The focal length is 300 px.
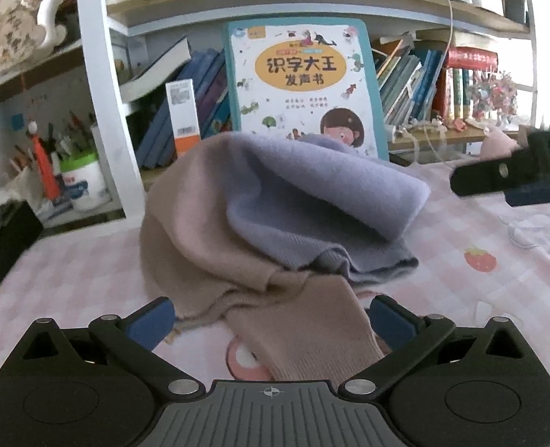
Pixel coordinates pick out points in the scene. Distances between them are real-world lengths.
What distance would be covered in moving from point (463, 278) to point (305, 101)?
33.6cm

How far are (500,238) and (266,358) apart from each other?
0.292 meters

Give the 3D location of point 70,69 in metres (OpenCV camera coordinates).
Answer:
(-0.472, -0.357, 0.512)

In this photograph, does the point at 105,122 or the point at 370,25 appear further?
the point at 370,25

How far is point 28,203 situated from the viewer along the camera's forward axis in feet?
1.354

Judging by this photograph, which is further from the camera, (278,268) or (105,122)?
(105,122)

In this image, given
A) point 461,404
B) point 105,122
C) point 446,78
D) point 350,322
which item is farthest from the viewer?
point 446,78

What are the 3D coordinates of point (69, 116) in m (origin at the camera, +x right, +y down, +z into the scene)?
(-0.455, -0.238, 0.525)

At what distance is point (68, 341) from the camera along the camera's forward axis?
67mm

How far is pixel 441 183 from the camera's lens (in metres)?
0.412

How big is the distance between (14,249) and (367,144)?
1.957ft

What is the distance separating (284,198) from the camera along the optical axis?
0.299m

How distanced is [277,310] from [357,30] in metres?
0.464

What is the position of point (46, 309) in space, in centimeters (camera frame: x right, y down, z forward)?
(-25.2, 9.5, 25.3)

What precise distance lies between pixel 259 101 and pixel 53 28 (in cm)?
36.4

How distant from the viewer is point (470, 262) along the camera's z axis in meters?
0.255

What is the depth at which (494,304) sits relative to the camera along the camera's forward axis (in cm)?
20.2

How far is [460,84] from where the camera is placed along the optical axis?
53.5 cm

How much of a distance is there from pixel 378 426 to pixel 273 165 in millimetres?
246

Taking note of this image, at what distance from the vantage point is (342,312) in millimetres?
213

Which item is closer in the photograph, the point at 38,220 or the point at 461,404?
the point at 461,404

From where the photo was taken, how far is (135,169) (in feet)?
1.367

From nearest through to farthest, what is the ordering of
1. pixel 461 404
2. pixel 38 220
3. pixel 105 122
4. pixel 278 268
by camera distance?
pixel 461 404
pixel 278 268
pixel 105 122
pixel 38 220
